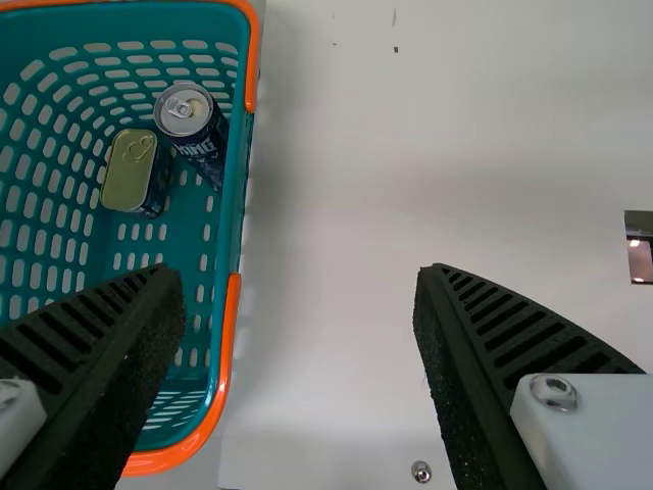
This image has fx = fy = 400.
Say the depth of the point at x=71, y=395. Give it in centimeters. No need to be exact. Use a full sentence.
The estimated depth of the point at x=71, y=395 from the camera is 7 cm.
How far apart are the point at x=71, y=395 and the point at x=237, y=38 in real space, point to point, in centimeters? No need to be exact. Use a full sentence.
As the crow flies, the point at x=71, y=395 to the point at x=237, y=38 is 36 cm.
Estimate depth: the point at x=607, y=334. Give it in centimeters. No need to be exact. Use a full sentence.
Looking through the camera, the point at x=607, y=334 is about 30 cm away.
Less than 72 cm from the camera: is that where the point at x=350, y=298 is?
yes
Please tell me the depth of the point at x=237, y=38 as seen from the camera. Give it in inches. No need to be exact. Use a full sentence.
From the lens, the point at x=237, y=38 is about 14 in away.
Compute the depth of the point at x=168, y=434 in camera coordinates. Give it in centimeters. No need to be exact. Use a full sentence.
Looking through the camera, the point at x=168, y=434 is about 27 cm away.
